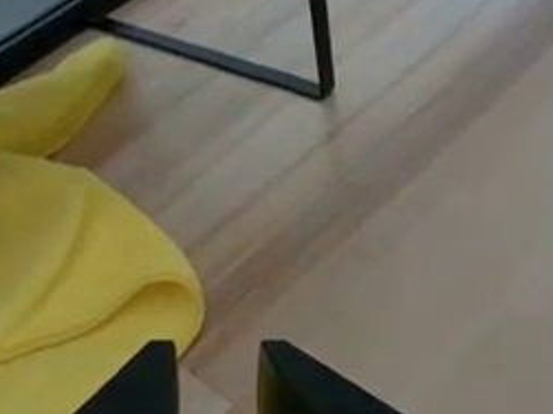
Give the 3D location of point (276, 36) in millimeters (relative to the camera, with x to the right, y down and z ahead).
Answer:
(-2, -100, 435)

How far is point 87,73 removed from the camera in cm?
39.4

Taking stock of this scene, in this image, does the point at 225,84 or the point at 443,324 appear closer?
the point at 443,324

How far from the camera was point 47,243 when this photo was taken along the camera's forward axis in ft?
0.958

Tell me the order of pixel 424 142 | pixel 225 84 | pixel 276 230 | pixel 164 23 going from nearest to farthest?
pixel 276 230 → pixel 424 142 → pixel 225 84 → pixel 164 23

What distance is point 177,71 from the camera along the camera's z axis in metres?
0.422

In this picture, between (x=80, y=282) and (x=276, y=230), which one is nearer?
(x=80, y=282)

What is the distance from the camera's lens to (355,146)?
34.8 cm

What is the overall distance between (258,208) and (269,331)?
2.78 inches

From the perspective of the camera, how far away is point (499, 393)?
0.799 ft

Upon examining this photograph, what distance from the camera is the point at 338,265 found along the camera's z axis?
0.293m

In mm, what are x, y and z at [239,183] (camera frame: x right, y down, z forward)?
(-18, -11, 338)

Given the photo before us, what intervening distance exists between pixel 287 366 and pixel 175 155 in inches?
10.89

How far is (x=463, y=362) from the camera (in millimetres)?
253

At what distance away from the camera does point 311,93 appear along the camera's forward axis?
1.251 feet

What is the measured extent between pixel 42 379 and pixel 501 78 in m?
0.258

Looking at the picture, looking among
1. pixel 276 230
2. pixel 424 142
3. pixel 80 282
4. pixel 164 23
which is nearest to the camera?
pixel 80 282

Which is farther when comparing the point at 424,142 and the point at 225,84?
the point at 225,84

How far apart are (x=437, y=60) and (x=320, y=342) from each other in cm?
18.6

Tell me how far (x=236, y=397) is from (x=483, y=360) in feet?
0.279

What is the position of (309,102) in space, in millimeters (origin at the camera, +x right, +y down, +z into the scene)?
(15, -53, 379)

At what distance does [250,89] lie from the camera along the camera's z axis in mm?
396

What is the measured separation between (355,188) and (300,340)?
85 mm
